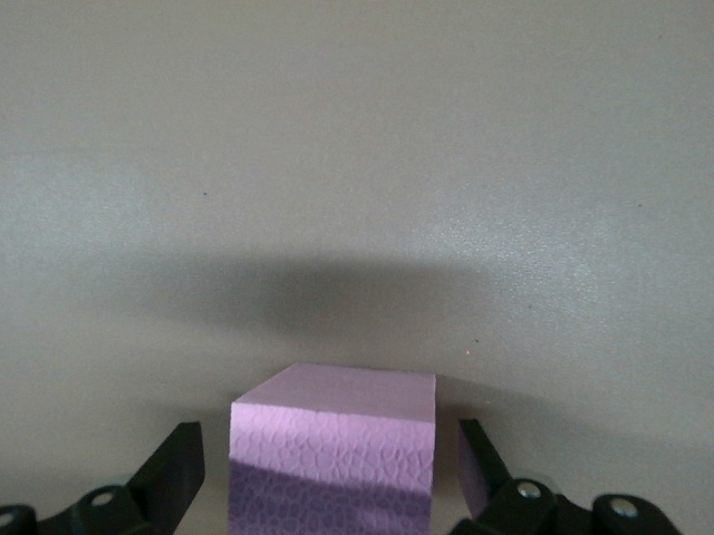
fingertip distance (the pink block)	42 mm
